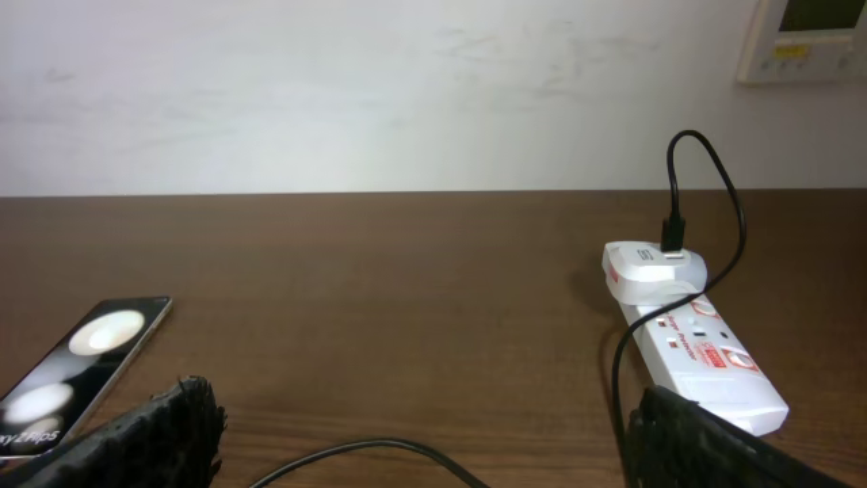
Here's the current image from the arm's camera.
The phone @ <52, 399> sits 35.7 cm from the gripper's fingertips.
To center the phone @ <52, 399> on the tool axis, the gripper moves 27.2 cm to the left and 16.1 cm down.
